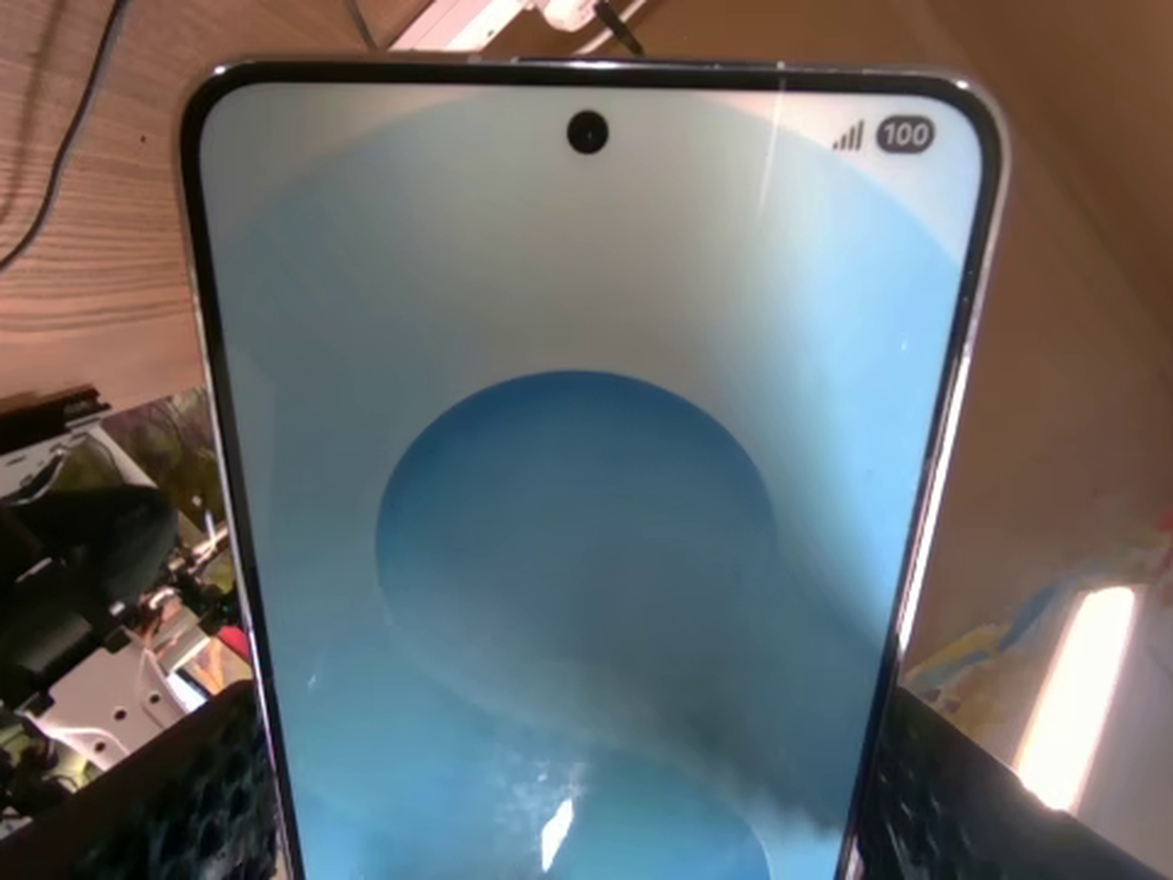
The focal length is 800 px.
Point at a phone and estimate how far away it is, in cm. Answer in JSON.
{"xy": [587, 282], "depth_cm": 7.2}
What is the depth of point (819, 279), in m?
0.072
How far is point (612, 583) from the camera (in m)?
0.084
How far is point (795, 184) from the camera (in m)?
0.069
